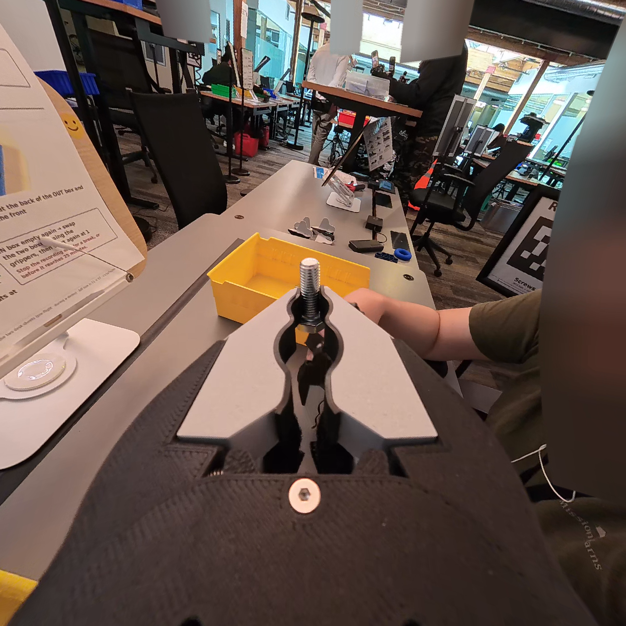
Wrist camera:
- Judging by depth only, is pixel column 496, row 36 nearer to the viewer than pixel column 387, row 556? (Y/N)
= N
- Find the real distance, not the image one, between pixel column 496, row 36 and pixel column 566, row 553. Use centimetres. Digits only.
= 774.8
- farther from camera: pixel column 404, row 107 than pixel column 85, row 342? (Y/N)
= Y
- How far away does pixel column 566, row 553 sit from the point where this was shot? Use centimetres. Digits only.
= 27.9
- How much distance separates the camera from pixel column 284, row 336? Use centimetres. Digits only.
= 9.9
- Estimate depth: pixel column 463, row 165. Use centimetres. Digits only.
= 368.4
